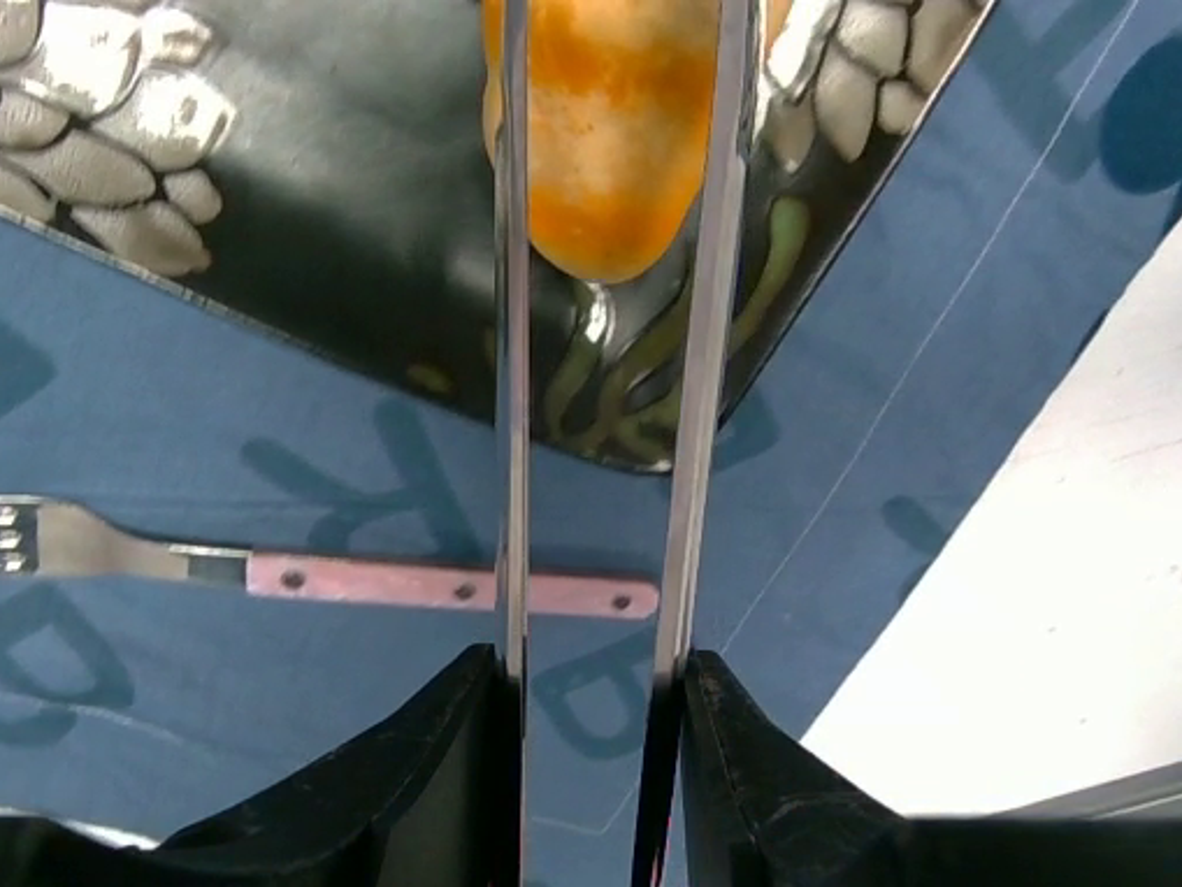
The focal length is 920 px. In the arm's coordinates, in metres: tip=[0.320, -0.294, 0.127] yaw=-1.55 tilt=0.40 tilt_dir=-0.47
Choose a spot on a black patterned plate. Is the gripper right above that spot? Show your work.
Black patterned plate: pixel (268, 156)
Going straight down, the gripper lands at: (536, 450)
Gap right in the image ~ -0.052 m
Gap up in the image ~ 0.068 m
Image right, in the arm's axes = (cos(yaw), sin(yaw)) = (cos(-1.55), sin(-1.55)) = (0.021, -1.000)
Image up, in the arm's axes = (-sin(yaw), cos(yaw)) = (1.000, 0.021)
Move = gap right * image right + gap up * image up = -0.052 * (0.021, -1.000) + 0.068 * (1.000, 0.021) = (0.067, 0.053) m
New position = tip + move = (0.320, -0.294) + (0.067, 0.053) = (0.387, -0.241) m
Distance to move = sqrt(0.067**2 + 0.053**2) = 0.085 m
Lined up (within 0.02 m)? 0.085 >= 0.02, so no
